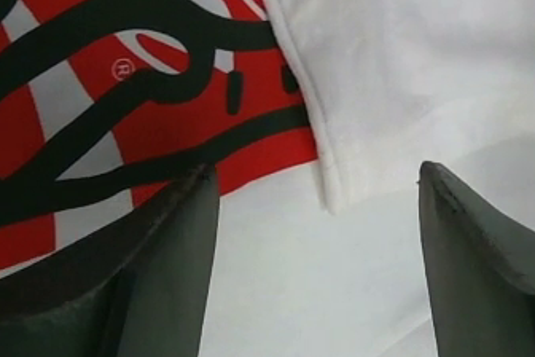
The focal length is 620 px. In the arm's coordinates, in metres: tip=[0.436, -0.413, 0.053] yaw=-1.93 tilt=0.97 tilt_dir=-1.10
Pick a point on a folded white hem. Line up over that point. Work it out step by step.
Folded white hem: pixel (336, 147)
Going straight down, the gripper lands at: (245, 154)
Offset right in the picture ≈ 0.034 m
Offset up in the picture ≈ -0.005 m
Picture right, in the arm's axes = (cos(yaw), sin(yaw)) = (cos(-1.93), sin(-1.93)) = (-0.352, -0.936)
Picture up, in the arm's axes = (-sin(yaw), cos(yaw)) = (0.936, -0.352)
Move = offset right · picture right + offset up · picture up = 0.034 · (-0.352, -0.936) + (-0.005) · (0.936, -0.352) = (-0.017, -0.030) m
Goal = tip + move = (0.436, -0.413) + (-0.017, -0.030) = (0.419, -0.443) m
Distance to move = √((-0.017)² + (-0.030)²) = 0.034 m
Lined up before the move (within 0.02 m)? 0.034 ≥ 0.02, so no
